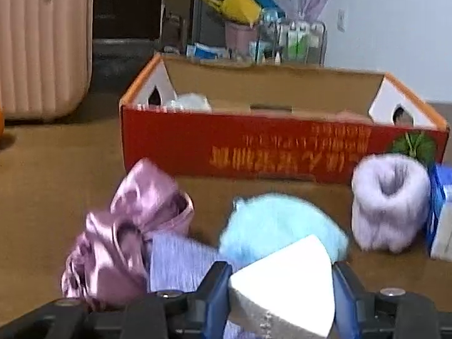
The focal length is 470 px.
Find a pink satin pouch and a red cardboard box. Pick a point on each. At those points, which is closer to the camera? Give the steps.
Pink satin pouch: at (105, 272), depth ≈ 25.8 cm
Red cardboard box: at (307, 123), depth ≈ 43.6 cm
Comparison: 25.8 < 43.6
Closer: pink satin pouch
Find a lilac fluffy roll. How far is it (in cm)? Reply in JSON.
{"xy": [390, 185], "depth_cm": 38.3}
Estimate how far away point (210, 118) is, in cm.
42.5
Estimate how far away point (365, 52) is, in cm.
180.5
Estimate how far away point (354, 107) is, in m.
0.673
